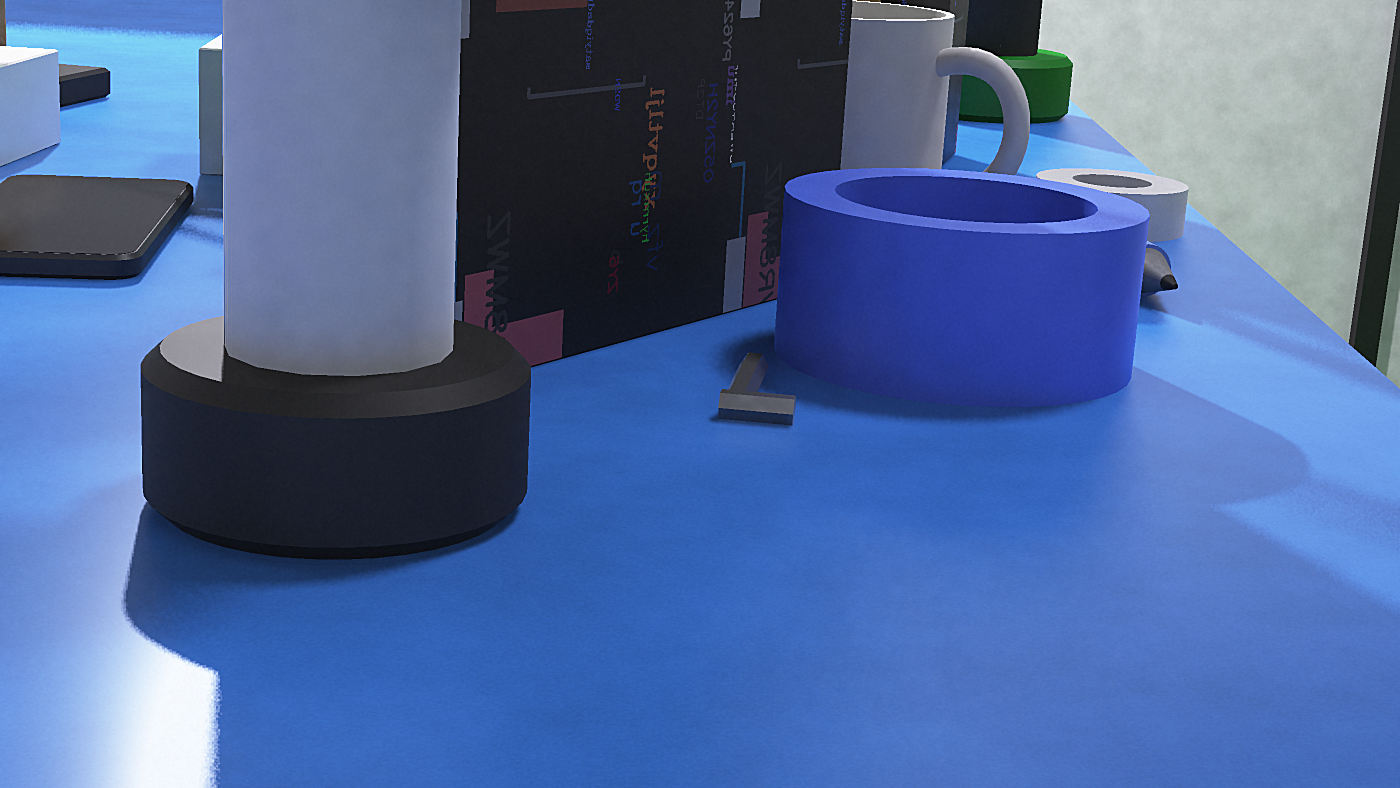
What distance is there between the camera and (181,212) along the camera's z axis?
0.74m

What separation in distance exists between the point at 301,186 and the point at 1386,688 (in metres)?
0.23

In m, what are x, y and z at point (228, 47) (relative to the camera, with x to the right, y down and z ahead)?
(-0.095, -0.070, 0.414)

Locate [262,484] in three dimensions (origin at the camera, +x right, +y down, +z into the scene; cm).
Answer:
(-8.7, 1.8, 40.9)

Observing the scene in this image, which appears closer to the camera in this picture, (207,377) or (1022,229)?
(207,377)

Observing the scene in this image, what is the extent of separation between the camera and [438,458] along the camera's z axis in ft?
1.36

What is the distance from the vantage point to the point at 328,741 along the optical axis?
0.34 metres

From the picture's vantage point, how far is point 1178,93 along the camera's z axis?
3.83 metres

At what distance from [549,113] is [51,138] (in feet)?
1.33

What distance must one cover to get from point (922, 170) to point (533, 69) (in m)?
0.15

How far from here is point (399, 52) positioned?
0.41m

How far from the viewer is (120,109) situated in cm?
100.3

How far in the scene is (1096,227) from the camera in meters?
0.56

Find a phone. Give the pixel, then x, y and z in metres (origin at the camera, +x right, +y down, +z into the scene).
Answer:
(86, 224), at (-0.205, -0.057, 0.688)

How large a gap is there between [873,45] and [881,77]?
12 mm

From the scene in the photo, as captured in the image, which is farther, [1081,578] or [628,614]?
[1081,578]

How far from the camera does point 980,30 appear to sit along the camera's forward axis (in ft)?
3.74

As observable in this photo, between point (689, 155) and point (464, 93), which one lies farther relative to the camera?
point (689, 155)
